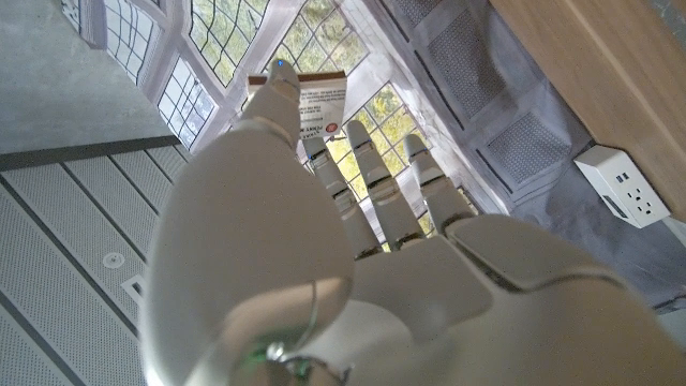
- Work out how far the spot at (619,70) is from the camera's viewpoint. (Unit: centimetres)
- Estimated at 31.6 cm.
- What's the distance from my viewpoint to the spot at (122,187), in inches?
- Somewhere near 50.1 in.
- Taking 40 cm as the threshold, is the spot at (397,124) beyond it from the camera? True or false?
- True
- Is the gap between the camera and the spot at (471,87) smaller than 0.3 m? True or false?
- False
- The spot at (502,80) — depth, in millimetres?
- I'd say 499 mm.
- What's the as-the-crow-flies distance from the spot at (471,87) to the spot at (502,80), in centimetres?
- Best guess: 6.6 cm.
